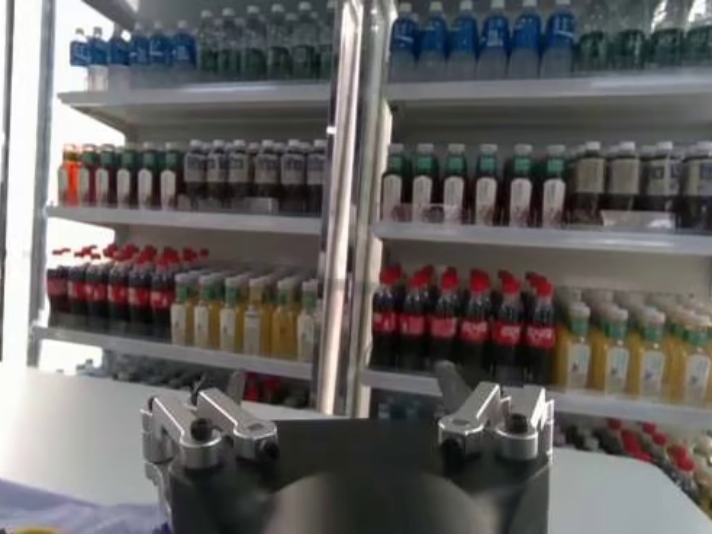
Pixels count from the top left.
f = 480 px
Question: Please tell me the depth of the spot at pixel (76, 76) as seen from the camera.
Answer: 1.42 metres

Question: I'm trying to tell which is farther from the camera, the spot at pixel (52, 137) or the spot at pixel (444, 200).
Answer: the spot at pixel (52, 137)

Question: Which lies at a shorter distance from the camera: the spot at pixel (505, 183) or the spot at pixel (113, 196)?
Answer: the spot at pixel (505, 183)

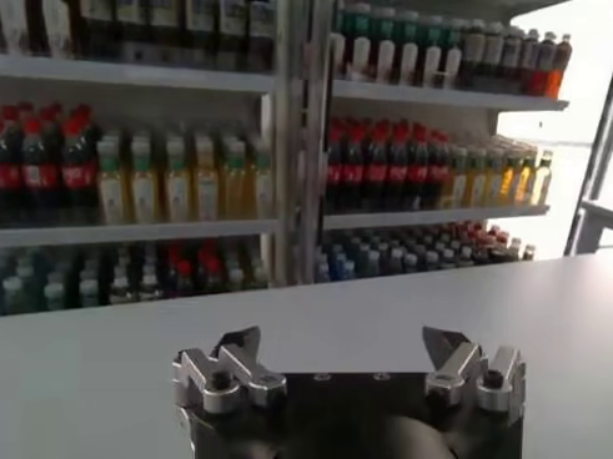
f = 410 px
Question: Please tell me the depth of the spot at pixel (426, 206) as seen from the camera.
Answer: 1.28 metres

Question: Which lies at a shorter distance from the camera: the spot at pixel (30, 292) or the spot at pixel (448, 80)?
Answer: the spot at pixel (30, 292)

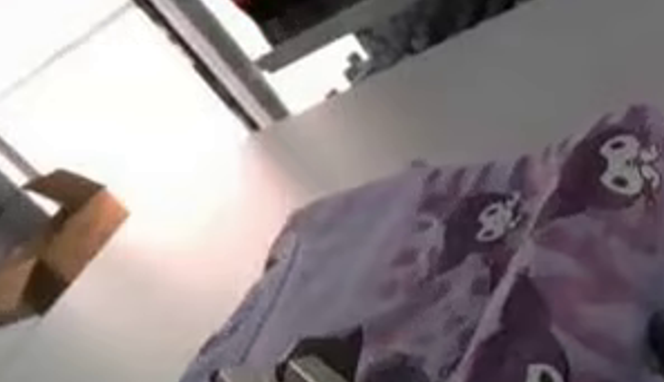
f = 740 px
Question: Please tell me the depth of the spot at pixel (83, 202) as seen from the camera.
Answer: 2.93 metres

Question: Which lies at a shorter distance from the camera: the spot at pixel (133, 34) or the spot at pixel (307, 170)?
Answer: the spot at pixel (307, 170)

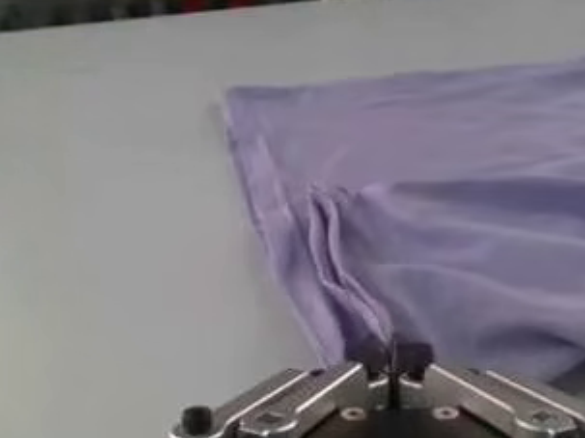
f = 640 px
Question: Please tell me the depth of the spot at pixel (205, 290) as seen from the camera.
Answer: 0.30 metres

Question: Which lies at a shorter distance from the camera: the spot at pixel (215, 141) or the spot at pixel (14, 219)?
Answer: the spot at pixel (14, 219)

